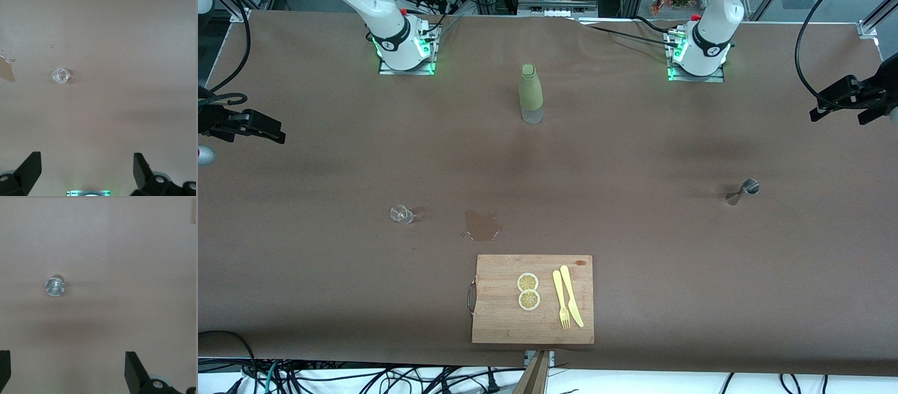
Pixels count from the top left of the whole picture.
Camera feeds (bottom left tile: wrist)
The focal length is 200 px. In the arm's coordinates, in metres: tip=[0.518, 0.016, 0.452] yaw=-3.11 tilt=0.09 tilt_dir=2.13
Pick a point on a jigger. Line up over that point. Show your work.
Jigger: at (55, 286)
Where the gripper would land: (71, 276)
Gap right in the image ≈ -0.042 m
Gap up in the image ≈ -0.011 m
Image right, in the arm's axes = (cos(yaw), sin(yaw)) = (cos(-3.11), sin(-3.11)) = (-1.000, -0.032)
Image up, in the arm's axes = (-sin(yaw), cos(yaw)) = (0.032, -1.000)
Move = gap right × image right + gap up × image up = -0.042 × (-1.000, -0.032) + (-0.011) × (0.032, -1.000) = (0.042, 0.012) m
New position = tip + move = (0.518, 0.016) + (0.042, 0.012) = (0.560, 0.028) m
Length of the move = √(0.042² + 0.012²) = 0.044 m
Lined up before moving (within 0.02 m)? 0.044 ≥ 0.02, so no
